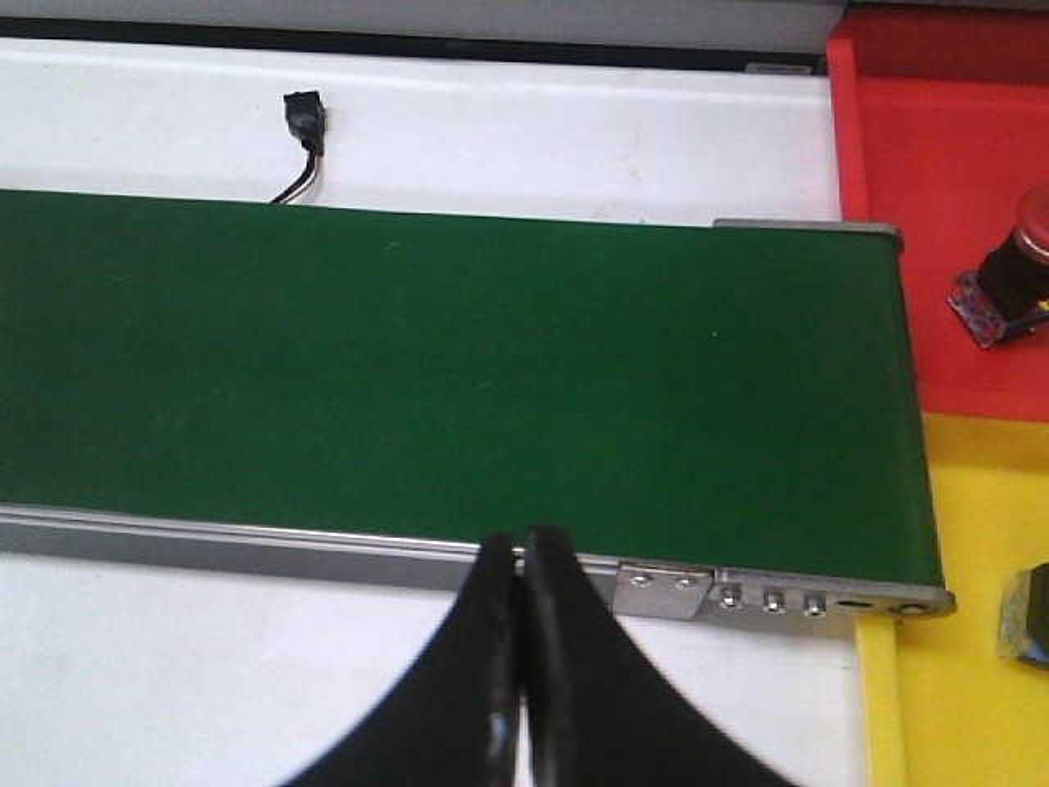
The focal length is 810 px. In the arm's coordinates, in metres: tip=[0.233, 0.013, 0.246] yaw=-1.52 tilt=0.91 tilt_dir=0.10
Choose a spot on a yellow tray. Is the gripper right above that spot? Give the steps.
Yellow tray: pixel (956, 714)
Going straight down, the gripper lands at: (574, 746)
Offset right in the image ~ 0.146 m
Offset up in the image ~ 0.017 m
Image right, in the arm's axes = (cos(yaw), sin(yaw)) = (cos(-1.52), sin(-1.52)) = (0.051, -0.999)
Image up, in the arm's axes = (-sin(yaw), cos(yaw)) = (0.999, 0.051)
Move = offset right * image right + offset up * image up = 0.146 * (0.051, -0.999) + 0.017 * (0.999, 0.051) = (0.024, -0.145) m
New position = tip + move = (0.233, 0.013) + (0.024, -0.145) = (0.257, -0.132) m
Length of the move = sqrt(0.024**2 + (-0.145)**2) = 0.147 m
Lined up (within 0.02 m)? 0.147 >= 0.02, so no
